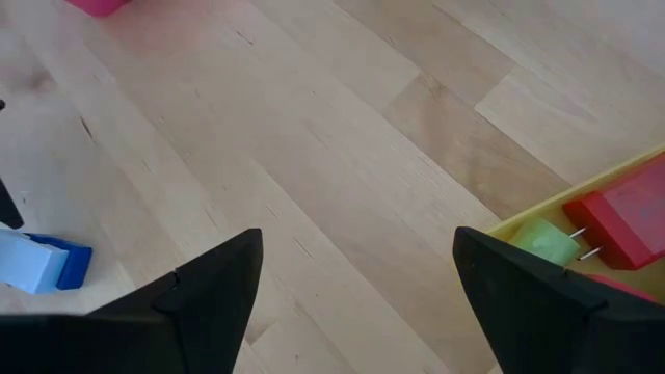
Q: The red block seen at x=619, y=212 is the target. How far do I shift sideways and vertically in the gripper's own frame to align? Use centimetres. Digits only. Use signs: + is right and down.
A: [14.7, 2.2]
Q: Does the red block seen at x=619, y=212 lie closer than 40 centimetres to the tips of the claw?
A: yes
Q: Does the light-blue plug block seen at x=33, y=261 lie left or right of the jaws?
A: left
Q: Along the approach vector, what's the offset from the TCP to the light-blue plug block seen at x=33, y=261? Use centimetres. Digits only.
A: 12.4
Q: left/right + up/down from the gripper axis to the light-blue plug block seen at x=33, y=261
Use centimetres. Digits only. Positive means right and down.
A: [-23.9, 8.7]
